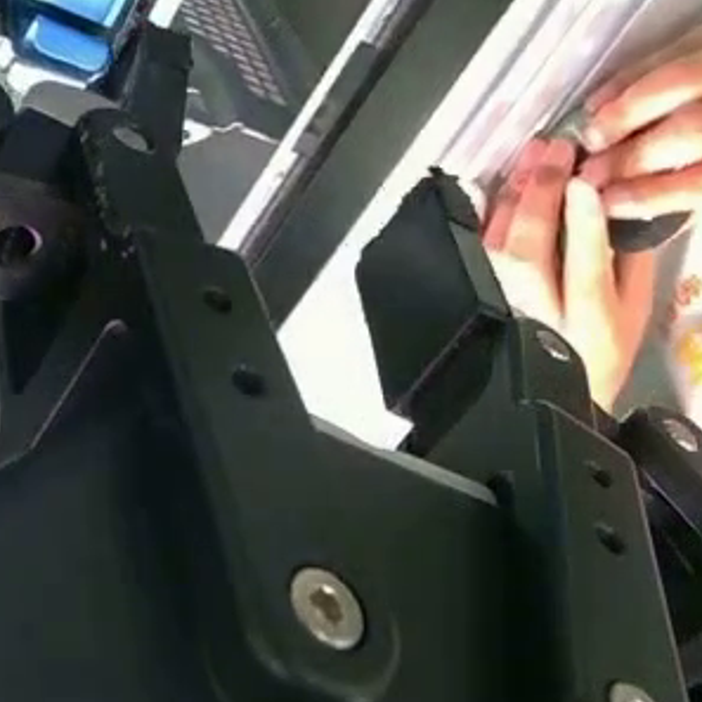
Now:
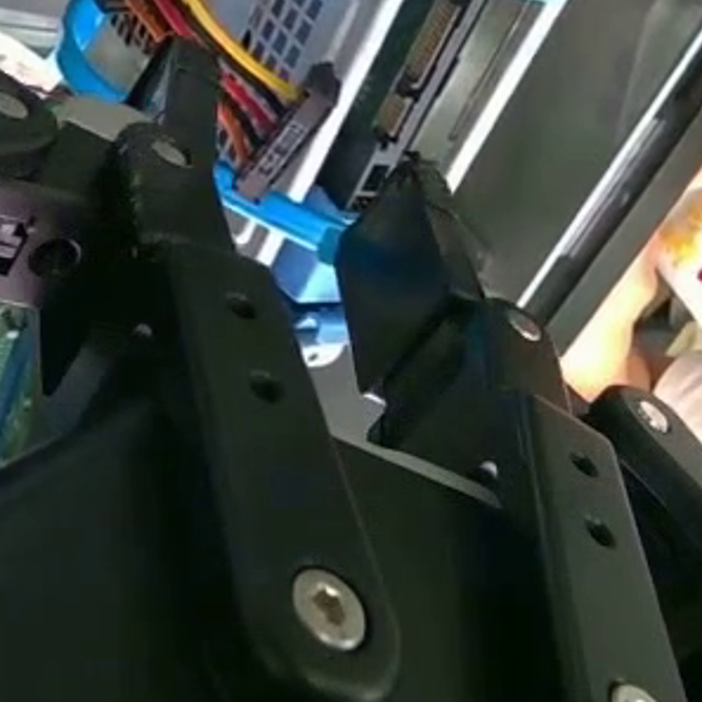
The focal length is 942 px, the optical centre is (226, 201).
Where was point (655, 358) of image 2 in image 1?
hidden
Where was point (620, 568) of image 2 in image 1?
on the gripper
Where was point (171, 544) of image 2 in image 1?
on the gripper
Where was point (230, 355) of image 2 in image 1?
on the gripper
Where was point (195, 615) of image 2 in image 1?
on the gripper
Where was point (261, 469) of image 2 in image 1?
on the gripper
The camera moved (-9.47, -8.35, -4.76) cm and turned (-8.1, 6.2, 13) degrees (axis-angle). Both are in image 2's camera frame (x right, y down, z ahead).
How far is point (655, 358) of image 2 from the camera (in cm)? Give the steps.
Match in image 1: hidden, so can't triangulate
Depth ~ 79.4 cm
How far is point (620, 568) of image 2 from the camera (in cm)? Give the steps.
Match in image 1: it moves with the camera, so can't triangulate
Depth ~ 8.1 cm
